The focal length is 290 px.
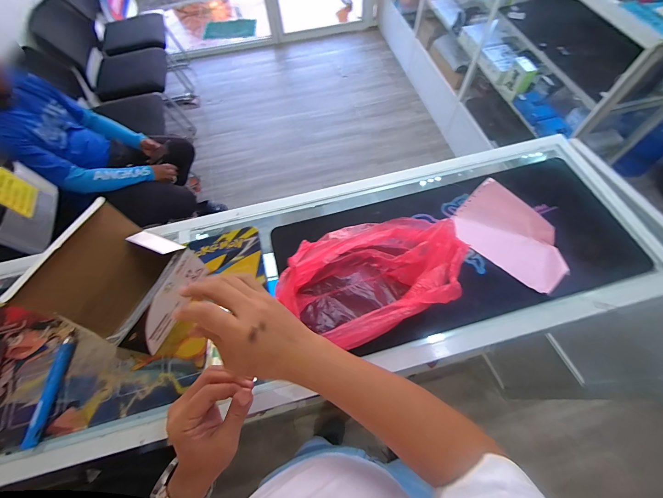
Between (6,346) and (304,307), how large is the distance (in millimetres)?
548

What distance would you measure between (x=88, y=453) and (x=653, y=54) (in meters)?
1.756

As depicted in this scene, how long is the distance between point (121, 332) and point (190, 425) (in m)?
0.216

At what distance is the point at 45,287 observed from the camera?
15.19 inches

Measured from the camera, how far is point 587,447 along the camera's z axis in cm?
119.9

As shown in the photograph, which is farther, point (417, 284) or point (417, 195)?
point (417, 195)

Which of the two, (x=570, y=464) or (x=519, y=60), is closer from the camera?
(x=570, y=464)

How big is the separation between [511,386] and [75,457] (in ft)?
4.840

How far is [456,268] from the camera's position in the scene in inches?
17.49

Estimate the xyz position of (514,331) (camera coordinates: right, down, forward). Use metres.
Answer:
(0.323, 0.145, 0.509)

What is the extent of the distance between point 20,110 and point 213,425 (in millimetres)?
1421

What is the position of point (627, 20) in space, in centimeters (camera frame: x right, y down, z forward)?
(100.9, -77.8, 98.4)

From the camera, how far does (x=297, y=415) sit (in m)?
1.340

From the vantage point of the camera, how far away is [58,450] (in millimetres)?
446

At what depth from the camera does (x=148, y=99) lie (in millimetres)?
1893

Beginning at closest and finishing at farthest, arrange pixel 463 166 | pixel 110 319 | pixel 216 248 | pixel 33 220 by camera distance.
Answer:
pixel 110 319 → pixel 216 248 → pixel 463 166 → pixel 33 220

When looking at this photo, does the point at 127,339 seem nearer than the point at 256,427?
Yes

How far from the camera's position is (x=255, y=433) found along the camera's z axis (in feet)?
4.054

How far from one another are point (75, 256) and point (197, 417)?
287mm

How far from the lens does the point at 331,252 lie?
50.7 cm

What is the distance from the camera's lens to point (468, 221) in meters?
0.606

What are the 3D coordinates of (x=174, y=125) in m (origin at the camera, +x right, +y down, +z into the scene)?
(-1.082, -0.851, 1.995)

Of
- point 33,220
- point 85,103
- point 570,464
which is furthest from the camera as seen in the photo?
point 85,103
